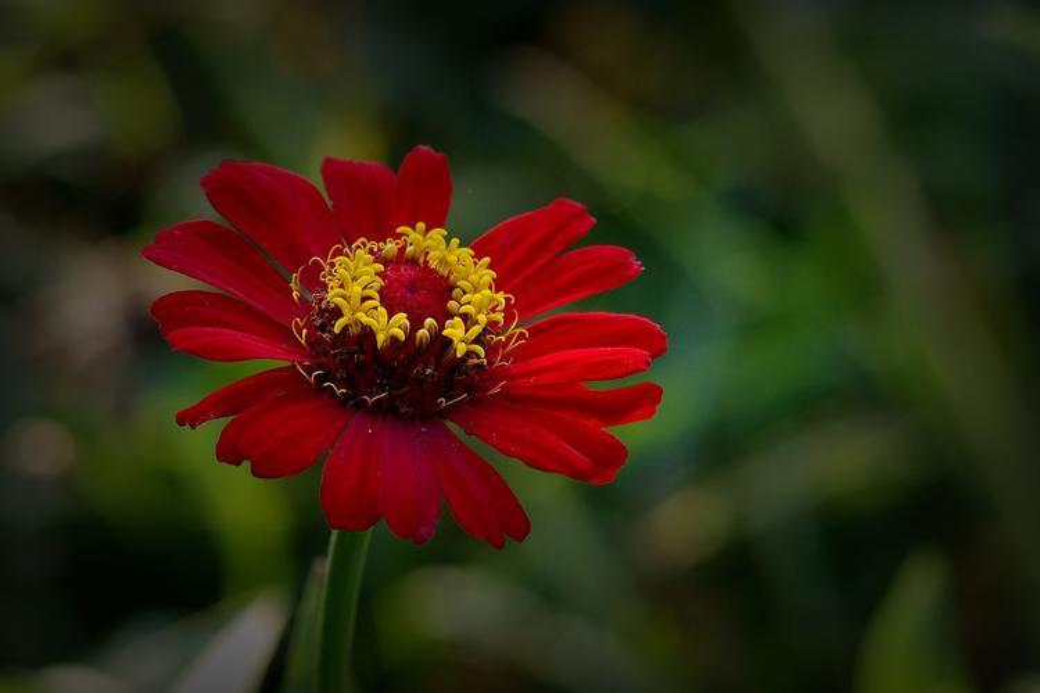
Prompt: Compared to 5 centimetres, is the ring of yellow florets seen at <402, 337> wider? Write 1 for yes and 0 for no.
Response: 0

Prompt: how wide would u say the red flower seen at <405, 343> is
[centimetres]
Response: 6.0

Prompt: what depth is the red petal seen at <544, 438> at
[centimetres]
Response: 18.7

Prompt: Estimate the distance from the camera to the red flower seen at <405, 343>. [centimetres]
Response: 20.2

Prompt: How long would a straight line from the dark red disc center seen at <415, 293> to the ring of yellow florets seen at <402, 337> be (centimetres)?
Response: 0.8

